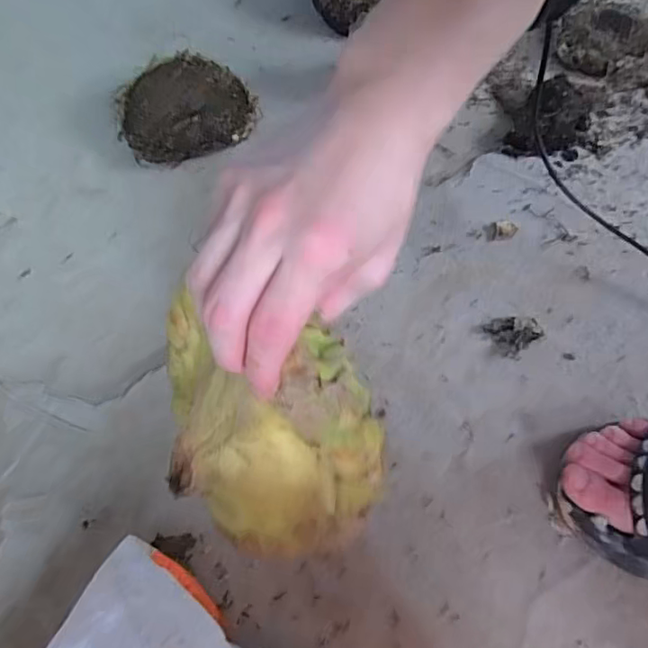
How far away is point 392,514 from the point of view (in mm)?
478

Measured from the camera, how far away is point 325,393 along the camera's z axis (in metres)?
0.269

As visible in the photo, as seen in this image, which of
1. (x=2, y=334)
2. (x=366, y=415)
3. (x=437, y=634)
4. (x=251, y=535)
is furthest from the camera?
(x=2, y=334)

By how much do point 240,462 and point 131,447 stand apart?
239 millimetres

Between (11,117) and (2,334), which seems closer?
(2,334)

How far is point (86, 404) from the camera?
53.8cm

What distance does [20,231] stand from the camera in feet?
2.136

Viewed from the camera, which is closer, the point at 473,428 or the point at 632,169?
the point at 473,428

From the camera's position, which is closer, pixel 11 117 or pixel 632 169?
pixel 632 169

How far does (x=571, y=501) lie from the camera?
45.1cm

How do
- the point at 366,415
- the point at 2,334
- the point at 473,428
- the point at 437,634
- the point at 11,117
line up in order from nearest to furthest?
1. the point at 366,415
2. the point at 437,634
3. the point at 473,428
4. the point at 2,334
5. the point at 11,117

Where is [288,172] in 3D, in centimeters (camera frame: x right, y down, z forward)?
(-1.5, -6.3, 23.8)

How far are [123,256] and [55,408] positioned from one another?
0.596ft

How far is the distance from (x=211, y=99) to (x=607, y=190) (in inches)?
18.64

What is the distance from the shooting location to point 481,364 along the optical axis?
542 mm

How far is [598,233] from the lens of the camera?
2.010ft

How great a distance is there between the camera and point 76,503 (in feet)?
1.611

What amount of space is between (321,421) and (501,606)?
10.91 inches

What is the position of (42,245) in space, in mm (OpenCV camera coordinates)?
(-315, -88, 642)

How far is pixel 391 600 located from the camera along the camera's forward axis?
445mm

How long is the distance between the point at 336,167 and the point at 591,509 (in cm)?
35.0

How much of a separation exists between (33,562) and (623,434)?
49.0cm

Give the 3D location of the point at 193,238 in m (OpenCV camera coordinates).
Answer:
(-0.145, -0.095, 0.633)
